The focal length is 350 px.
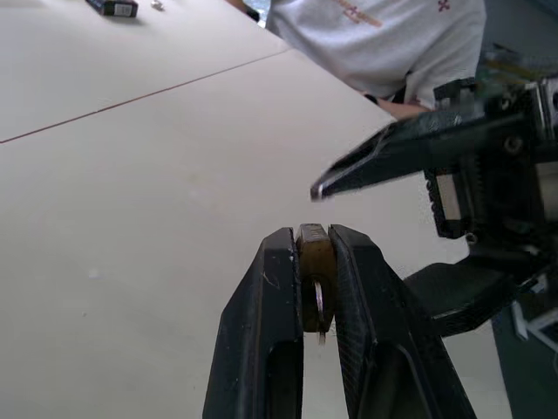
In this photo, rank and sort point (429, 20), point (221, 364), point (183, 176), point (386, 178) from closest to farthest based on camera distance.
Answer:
point (221, 364) → point (386, 178) → point (183, 176) → point (429, 20)

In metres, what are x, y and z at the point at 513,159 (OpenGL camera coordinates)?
(0.082, 0.018, -0.121)

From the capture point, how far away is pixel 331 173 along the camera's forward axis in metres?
0.111

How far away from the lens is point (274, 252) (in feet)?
0.267

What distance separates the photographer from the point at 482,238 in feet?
0.432

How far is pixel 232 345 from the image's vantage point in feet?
0.204

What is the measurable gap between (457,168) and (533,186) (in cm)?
2.4

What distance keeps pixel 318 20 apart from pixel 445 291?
79.8 cm

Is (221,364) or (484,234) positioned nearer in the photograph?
(221,364)

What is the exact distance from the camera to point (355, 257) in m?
0.077

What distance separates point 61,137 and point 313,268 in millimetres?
231

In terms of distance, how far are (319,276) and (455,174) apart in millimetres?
81

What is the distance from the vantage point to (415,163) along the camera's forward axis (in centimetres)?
11.0

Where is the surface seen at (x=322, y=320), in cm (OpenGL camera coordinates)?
(1.0, -2.7, -8.4)

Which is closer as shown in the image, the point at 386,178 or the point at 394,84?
the point at 386,178

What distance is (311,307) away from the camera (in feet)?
0.271

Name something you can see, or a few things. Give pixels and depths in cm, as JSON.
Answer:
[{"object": "brass padlock", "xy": [315, 257], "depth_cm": 8.6}]

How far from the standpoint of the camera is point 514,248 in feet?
0.411
